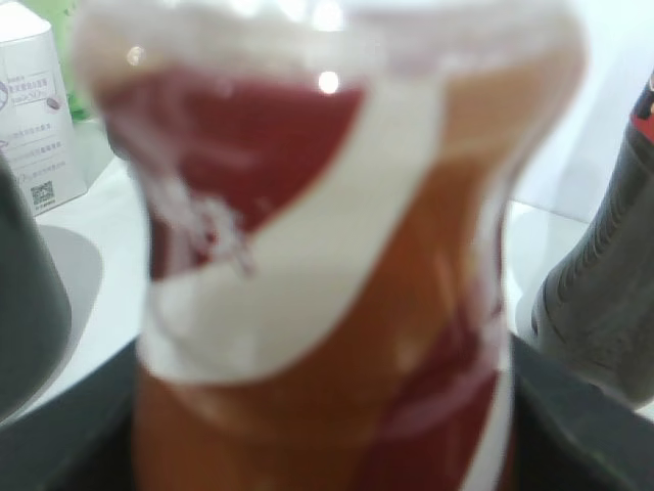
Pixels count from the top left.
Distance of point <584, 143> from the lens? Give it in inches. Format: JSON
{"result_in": 11.3}
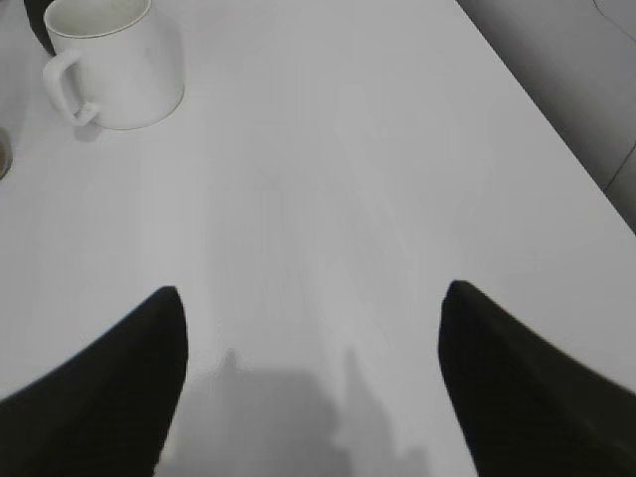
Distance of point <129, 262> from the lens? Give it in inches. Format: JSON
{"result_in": 13.0}
